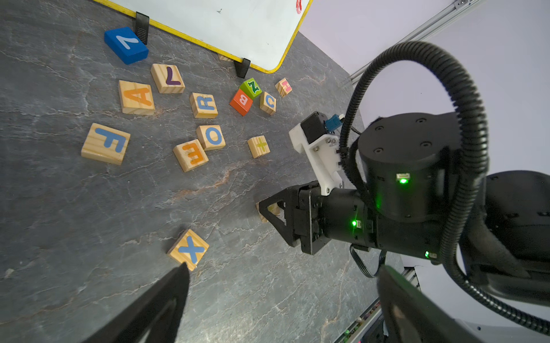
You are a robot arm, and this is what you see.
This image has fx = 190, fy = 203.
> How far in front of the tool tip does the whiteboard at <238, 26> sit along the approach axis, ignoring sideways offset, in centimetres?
30.2 centimetres.
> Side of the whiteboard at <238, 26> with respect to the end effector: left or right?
Left.
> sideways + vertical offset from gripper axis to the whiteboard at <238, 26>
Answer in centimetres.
Left: 6.1 centimetres / up: 13.8 centimetres.
